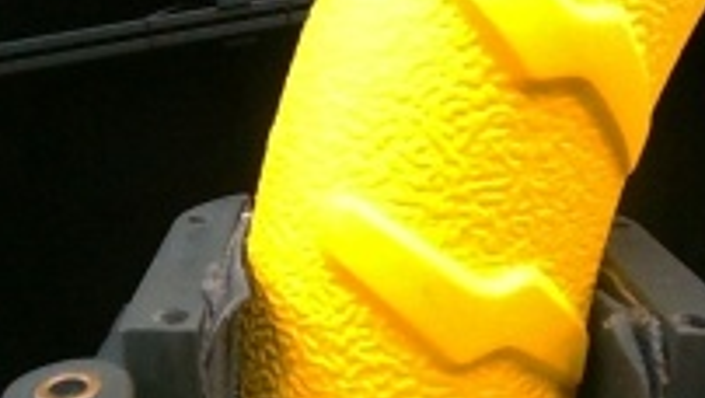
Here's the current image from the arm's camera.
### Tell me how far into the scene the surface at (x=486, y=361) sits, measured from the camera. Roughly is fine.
3 in

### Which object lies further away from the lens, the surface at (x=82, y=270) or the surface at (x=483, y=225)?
the surface at (x=82, y=270)

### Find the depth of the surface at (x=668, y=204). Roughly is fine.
51 in

